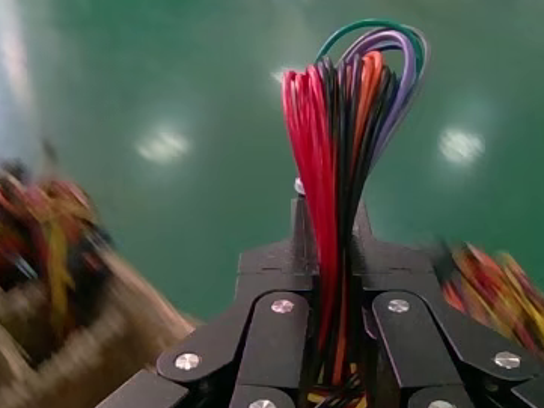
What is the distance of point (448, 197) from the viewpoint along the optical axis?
223.3cm

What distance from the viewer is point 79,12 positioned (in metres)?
3.126

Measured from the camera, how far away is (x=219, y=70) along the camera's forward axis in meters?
2.794

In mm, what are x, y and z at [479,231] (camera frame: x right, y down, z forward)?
(671, 88, 2107)

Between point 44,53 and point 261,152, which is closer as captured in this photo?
point 261,152

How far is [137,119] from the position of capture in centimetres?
247.5

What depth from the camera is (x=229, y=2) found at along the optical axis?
3.318m

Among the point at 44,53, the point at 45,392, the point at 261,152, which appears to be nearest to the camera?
the point at 45,392

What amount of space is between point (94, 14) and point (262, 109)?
43.26 inches

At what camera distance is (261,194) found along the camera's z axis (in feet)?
7.141

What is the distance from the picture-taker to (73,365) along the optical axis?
0.479 m

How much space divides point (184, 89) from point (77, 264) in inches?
87.08

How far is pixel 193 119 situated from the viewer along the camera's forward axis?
97.92 inches

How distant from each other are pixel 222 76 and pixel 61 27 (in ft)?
2.746

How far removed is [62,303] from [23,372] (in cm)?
7.6

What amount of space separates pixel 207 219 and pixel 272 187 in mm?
265

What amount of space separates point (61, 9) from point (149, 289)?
295.7 centimetres

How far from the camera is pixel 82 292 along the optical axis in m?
0.531

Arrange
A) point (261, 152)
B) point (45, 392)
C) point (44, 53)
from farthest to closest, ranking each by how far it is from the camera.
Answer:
point (44, 53) > point (261, 152) > point (45, 392)

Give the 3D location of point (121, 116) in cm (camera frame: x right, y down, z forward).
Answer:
(-56.4, -32.7, 248.0)

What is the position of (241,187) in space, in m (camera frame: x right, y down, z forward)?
(-0.100, -0.055, 2.198)
